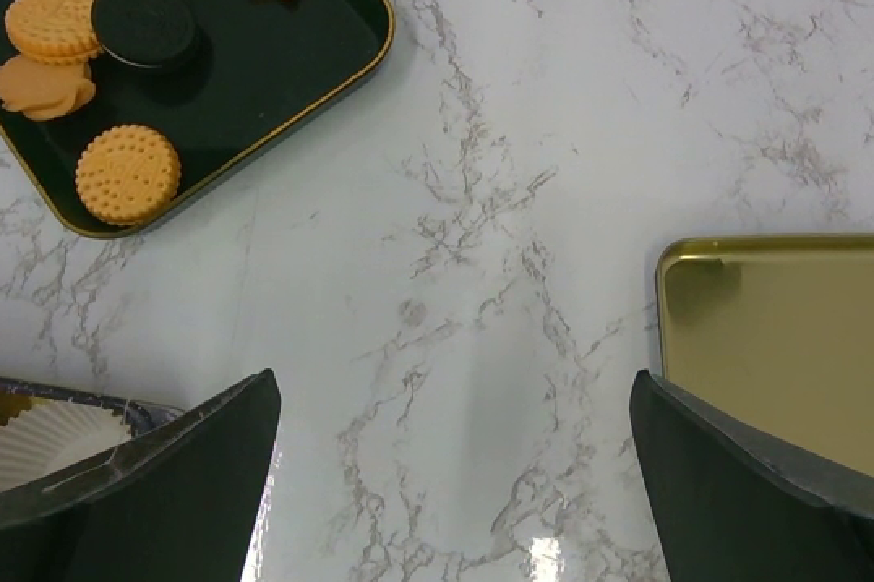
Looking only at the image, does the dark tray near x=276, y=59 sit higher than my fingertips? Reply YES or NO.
YES.
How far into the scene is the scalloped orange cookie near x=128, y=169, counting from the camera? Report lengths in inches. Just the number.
11.5
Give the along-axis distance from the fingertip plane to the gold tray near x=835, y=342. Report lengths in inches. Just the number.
3.5
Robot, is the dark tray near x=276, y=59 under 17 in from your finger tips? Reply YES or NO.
YES.
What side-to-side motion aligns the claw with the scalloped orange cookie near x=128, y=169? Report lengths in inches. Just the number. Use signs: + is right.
-5.9
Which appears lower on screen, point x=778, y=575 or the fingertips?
Point x=778, y=575.
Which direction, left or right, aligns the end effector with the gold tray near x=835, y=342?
right
